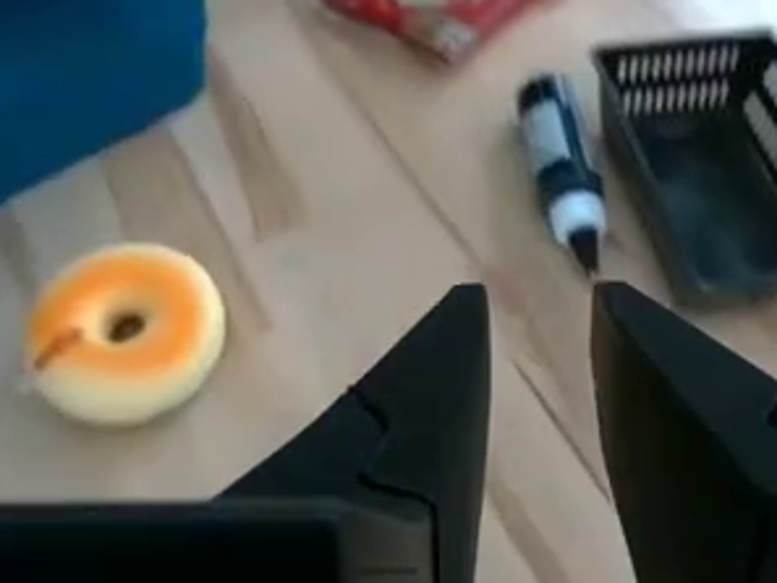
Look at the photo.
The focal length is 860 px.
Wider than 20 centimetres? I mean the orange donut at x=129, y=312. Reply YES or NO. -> NO
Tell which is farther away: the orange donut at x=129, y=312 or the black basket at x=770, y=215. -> the black basket
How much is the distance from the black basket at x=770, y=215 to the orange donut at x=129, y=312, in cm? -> ~32.8 centimetres
